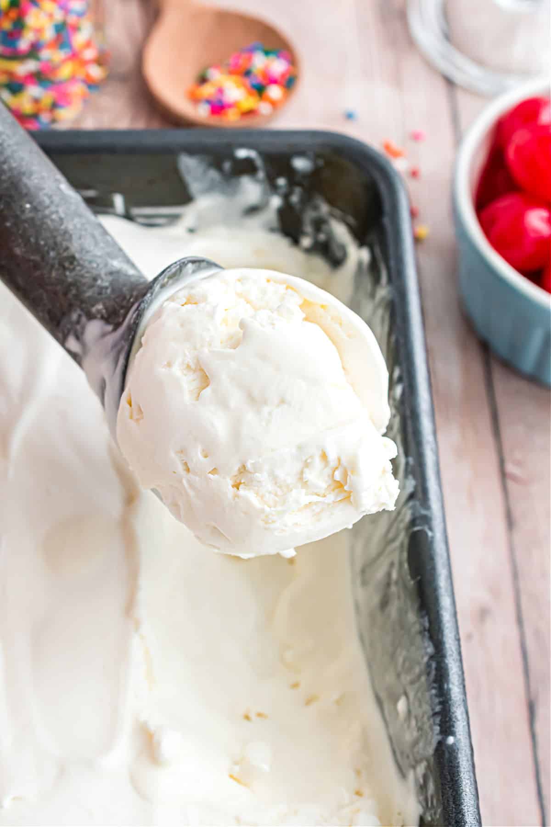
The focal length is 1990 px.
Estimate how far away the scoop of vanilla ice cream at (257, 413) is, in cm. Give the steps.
Opposite edges: (252, 268), (252, 558)
True span ≈ 5.9 cm
Span in the image = 558 − 268 = 290 px
Depth = focal length × true span ÷ span in the image = 1990 × 5.9 ÷ 290 = 40.5 cm
